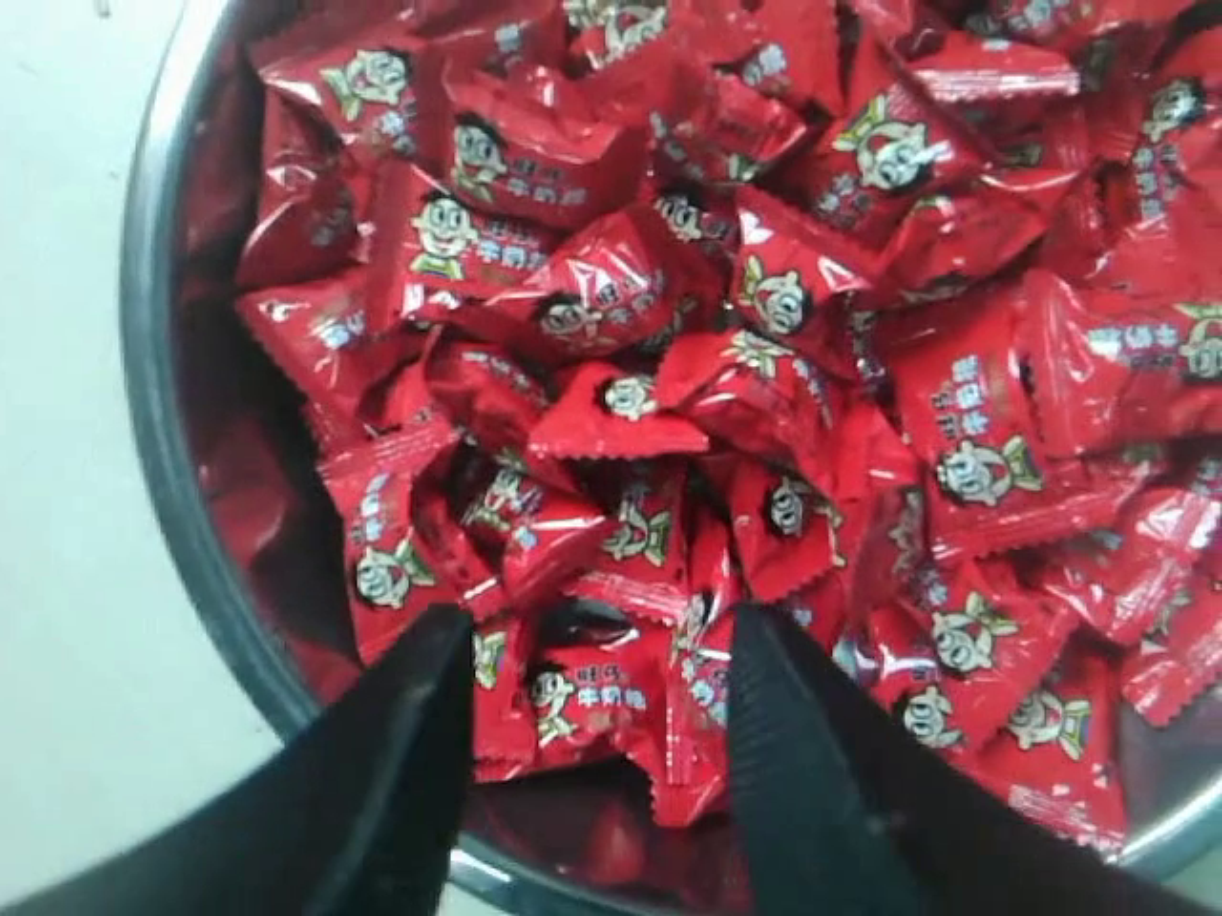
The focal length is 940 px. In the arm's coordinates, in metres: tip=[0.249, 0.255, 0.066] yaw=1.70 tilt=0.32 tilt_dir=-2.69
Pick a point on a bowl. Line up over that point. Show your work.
Bowl: at (566, 840)
Spot straight below the gripper: (633, 568)
Offset right in the image: about -0.010 m
Offset up in the image: about -0.045 m
Image right, in the arm's axes = (cos(yaw), sin(yaw)) = (cos(1.70), sin(1.70)) = (-0.129, 0.992)
Image up, in the arm's axes = (-sin(yaw), cos(yaw)) = (-0.992, -0.129)
Move = offset right * image right + offset up * image up = -0.010 * (-0.129, 0.992) + (-0.045) * (-0.992, -0.129) = (0.046, -0.004) m
New position = tip + move = (0.249, 0.255) + (0.046, -0.004) = (0.295, 0.251) m
Length of the move = sqrt(0.046^2 + (-0.004)^2) = 0.046 m
Already lined up (within 0.02 m)? 0.046 >= 0.02, so no
